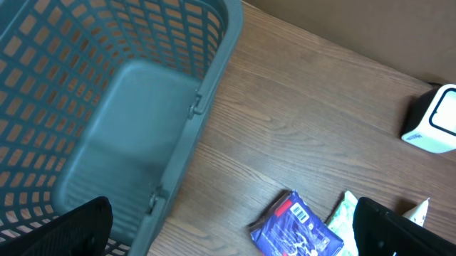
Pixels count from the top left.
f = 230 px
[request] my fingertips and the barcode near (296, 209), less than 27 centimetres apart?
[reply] no
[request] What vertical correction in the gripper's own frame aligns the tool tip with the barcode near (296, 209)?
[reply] down 24.7 centimetres
